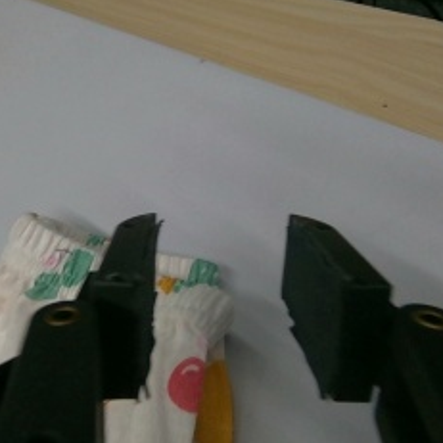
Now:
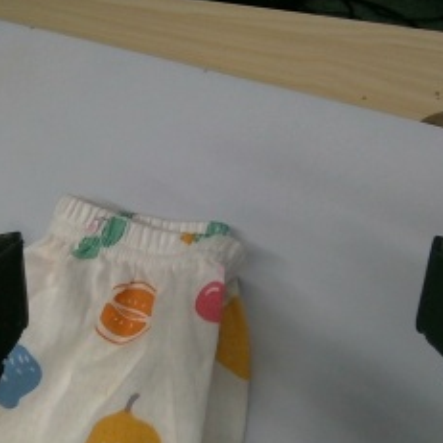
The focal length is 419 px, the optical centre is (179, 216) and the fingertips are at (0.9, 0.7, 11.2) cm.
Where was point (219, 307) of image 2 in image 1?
[198, 391]
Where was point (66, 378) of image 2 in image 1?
out of view
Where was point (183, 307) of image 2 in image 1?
[153, 387]
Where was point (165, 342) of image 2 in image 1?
[129, 432]
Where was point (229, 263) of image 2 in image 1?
[213, 328]
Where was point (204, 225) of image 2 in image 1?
[187, 264]
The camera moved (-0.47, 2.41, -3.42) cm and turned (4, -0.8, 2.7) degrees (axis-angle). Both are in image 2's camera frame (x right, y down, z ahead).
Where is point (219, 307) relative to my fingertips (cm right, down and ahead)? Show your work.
Match in image 1: (198, 391)
Lens distortion: small
With the camera's turn undone = (198, 391) rotated by (-4, 0.8, -2.7) degrees = (214, 425)
Parallax in y = 425 - 307 = 118 px
Pixels from centre = 425 - 216 = 209 px
Depth = (focal length * move down - pixels from centre * move ahead) / parallax = (419 * 2.41 - 209 * (-3.42)) / 118 = (1009.79 - (-714.78)) / 118 = 1724.57 / 118 = 14.6 cm
Right of the camera = (x - centre x) * depth / focal length = (219 - 179) * 14.6 / 419 = 1.4 cm
Down from the camera = (y - centre y) * depth / focal length = (307 - 216) * 14.6 / 419 = 3.2 cm
Offset = (right, down, depth) - fingertips = (1.4, 3.2, 14.6) - (0.9, 0.7, 11.2) = (0.5, 2.5, 3.4) cm
Would the fingertips close on that exact spot? no
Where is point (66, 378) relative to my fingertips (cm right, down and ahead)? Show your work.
Match in image 1: out of view, so can't triangulate
Depth ≈ 16.4 cm
Right of the camera = (x - centre x) * depth / focal length = (66 - 179) * 16.4 / 419 = -4.4 cm
Down from the camera = (y - centre y) * depth / focal length = (378 - 216) * 16.4 / 419 = 6.3 cm
Offset = (right, down, depth) - fingertips = (-4.4, 6.3, 16.4) - (0.9, 0.7, 11.2) = (-5.3, 5.6, 5.2) cm
Would the fingertips close on that exact spot? no
